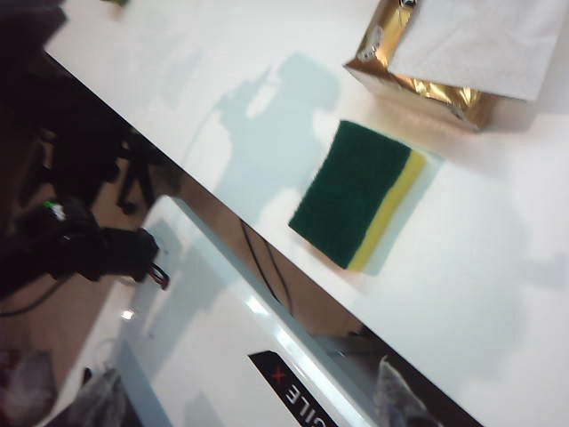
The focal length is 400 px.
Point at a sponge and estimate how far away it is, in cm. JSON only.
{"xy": [368, 171], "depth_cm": 30.2}
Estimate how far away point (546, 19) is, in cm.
22.1
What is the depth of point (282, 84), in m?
0.424
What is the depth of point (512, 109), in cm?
26.8
